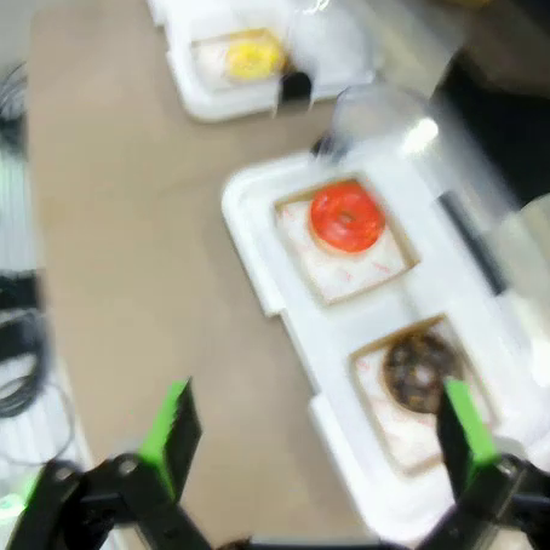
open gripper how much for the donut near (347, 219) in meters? 0.089 meters
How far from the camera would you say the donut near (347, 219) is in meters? 0.508 meters
